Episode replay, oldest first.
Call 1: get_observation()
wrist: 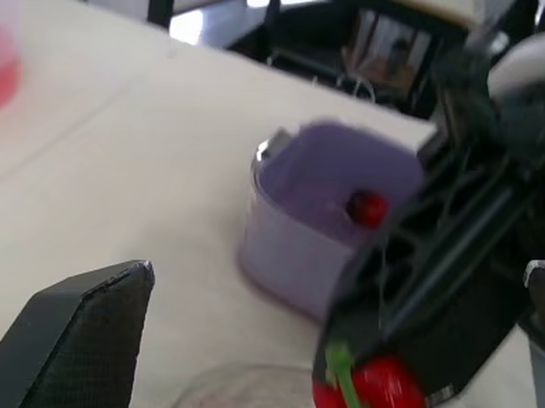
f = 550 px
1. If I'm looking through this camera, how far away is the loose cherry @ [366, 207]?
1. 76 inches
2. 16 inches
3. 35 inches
2
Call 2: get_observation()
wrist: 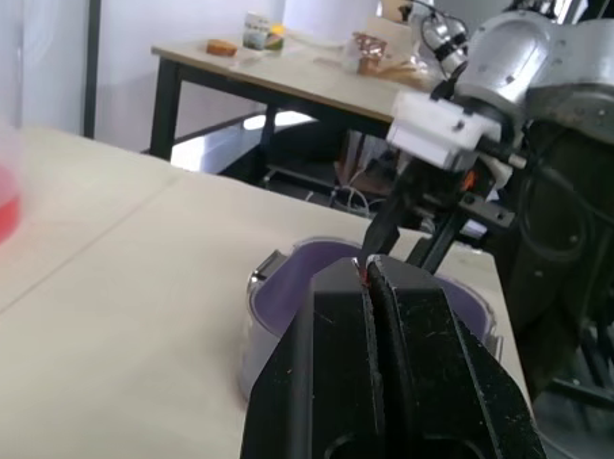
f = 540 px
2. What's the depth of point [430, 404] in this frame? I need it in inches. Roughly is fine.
2 inches
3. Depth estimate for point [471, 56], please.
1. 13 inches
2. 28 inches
1
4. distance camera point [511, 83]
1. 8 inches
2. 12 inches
2
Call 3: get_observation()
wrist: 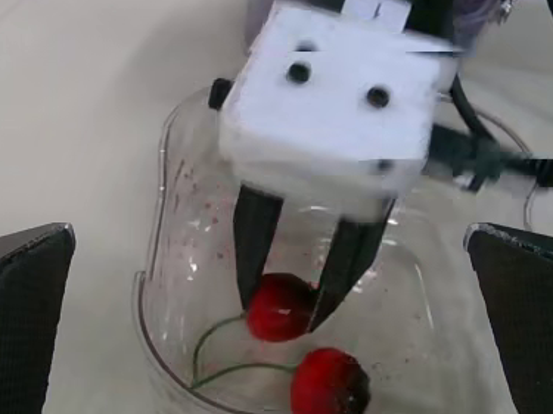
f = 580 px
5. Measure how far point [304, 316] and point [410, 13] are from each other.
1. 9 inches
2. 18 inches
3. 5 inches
3
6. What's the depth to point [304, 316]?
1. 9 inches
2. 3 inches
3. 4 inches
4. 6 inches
1
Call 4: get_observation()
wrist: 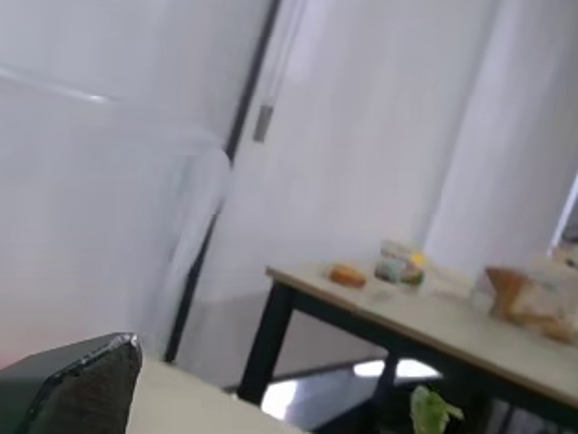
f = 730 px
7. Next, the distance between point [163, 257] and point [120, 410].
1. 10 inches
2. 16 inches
2
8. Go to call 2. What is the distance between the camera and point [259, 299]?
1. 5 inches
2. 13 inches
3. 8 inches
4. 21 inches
2
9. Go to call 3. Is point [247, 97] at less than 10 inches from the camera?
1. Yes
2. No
1
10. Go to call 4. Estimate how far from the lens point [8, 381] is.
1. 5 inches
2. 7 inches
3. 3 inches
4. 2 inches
3
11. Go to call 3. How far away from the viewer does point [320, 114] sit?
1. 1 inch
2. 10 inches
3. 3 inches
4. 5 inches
4
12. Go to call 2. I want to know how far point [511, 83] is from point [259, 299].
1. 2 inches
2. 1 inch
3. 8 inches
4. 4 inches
3
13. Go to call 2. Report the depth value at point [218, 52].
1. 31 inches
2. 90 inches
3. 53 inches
3
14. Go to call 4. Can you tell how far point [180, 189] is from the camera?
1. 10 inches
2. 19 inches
2
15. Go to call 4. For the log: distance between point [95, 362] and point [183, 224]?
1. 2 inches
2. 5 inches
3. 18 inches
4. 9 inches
3
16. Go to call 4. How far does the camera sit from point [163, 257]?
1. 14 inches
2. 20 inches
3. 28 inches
2
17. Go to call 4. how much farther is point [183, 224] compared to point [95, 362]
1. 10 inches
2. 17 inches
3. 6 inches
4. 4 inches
2
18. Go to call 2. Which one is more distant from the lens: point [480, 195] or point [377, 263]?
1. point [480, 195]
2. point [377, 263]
1
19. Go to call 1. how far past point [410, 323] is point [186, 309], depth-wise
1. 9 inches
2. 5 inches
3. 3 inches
1
